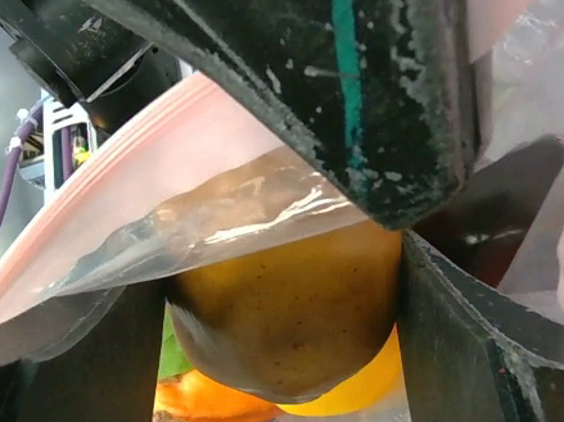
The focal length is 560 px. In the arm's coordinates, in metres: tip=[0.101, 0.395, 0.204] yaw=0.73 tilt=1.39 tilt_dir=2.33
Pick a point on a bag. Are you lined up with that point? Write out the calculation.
Bag: pixel (168, 208)
Going straight down, the gripper lands at: (283, 241)
Error right in the image ~ -0.008 m
Error up in the image ~ -0.018 m, ignoring height (the point only appears above the landing spot because of the viewpoint)
Image right, in the arm's axes = (cos(yaw), sin(yaw)) = (cos(0.73), sin(0.73)) = (0.745, 0.667)
Image up, in the arm's axes = (-sin(yaw), cos(yaw)) = (-0.667, 0.745)
Move = error right * image right + error up * image up = -0.008 * (0.745, 0.667) + (-0.018) * (-0.667, 0.745) = (0.006, -0.019) m
Target = tip + move = (0.101, 0.395) + (0.006, -0.019) = (0.107, 0.376) m
Length of the move = sqrt(0.006**2 + (-0.019)**2) = 0.01992 m
Lined up (within 0.02 m)? 0.01992 < 0.02, so yes
